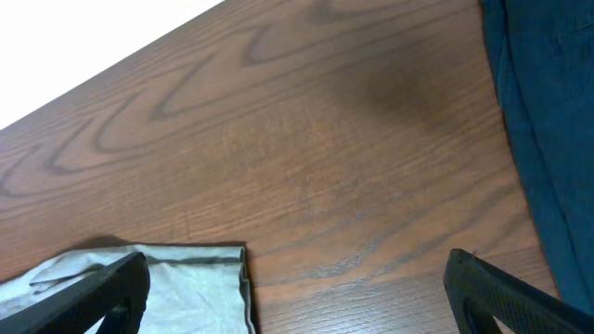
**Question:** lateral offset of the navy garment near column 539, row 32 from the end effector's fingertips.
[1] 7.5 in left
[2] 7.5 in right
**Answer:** [2] 7.5 in right

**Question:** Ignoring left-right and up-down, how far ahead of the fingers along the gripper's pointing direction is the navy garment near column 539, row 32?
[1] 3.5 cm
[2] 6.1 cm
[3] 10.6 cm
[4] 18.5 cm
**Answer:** [4] 18.5 cm

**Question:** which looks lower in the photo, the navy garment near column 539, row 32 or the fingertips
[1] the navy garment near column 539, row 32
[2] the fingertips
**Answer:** [2] the fingertips

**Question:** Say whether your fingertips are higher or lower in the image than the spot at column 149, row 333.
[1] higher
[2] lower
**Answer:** [1] higher

